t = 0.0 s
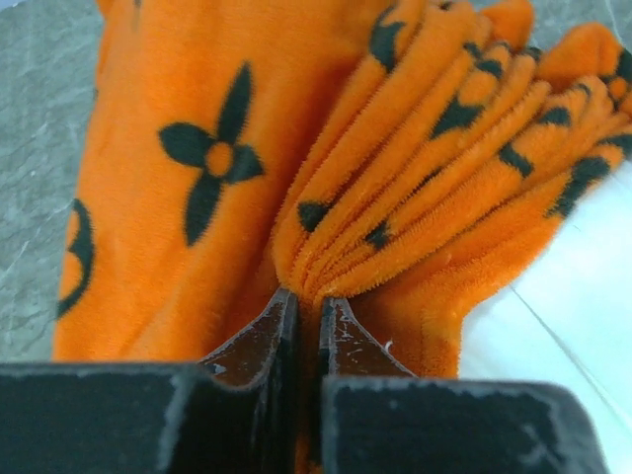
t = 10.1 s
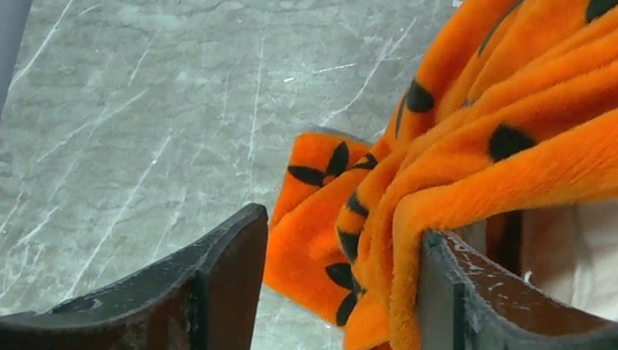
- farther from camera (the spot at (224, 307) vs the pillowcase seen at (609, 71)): The pillowcase seen at (609, 71).
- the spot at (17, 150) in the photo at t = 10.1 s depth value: 38.0 centimetres.
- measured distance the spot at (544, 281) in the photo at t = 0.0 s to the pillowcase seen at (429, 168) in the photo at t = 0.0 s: 5.6 centimetres.
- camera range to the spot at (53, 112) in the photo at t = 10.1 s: 38.0 centimetres.
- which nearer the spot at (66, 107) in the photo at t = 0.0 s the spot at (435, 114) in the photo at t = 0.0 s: The spot at (435, 114) in the photo at t = 0.0 s.
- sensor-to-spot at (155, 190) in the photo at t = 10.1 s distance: 35.9 centimetres.
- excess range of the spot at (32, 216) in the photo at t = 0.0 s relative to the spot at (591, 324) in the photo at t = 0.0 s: 24.3 centimetres.
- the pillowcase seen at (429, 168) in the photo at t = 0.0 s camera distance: 13.5 centimetres.
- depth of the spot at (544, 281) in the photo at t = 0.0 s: 14.1 centimetres.
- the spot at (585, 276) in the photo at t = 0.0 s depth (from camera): 14.0 centimetres.
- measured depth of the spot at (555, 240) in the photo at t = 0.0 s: 14.3 centimetres.
